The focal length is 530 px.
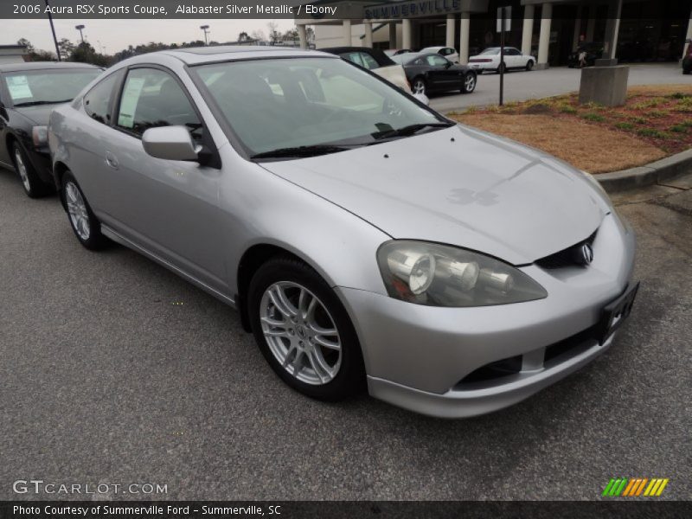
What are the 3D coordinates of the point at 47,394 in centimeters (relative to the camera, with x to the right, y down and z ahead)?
(-150, 68, 265)

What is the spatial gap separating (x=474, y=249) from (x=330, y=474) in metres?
1.05

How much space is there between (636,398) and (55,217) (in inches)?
219

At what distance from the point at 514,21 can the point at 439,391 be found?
1669 inches

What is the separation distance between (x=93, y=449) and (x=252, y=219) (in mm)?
1204

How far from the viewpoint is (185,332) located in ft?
10.5

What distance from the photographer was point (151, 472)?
214 centimetres

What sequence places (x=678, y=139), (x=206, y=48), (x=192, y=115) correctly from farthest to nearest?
(x=678, y=139) → (x=206, y=48) → (x=192, y=115)

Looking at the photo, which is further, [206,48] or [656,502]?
[206,48]

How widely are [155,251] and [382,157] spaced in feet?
5.40

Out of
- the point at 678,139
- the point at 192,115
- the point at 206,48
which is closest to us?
the point at 192,115

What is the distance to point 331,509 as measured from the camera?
1.96 meters

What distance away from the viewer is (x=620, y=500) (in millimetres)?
1920

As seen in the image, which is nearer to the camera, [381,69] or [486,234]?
[486,234]

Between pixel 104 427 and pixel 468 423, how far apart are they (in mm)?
1641

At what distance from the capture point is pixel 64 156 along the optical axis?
4.26 meters

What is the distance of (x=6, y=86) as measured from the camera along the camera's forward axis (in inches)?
265

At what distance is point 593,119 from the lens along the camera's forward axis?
27.1 ft

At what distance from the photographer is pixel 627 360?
269cm

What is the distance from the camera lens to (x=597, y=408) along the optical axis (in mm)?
2363

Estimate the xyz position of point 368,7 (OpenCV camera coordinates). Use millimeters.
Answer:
(1855, -20400, 42750)

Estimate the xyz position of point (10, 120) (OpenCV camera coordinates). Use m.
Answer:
(-3.97, -1.64, 6.26)

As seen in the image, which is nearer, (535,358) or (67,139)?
(535,358)
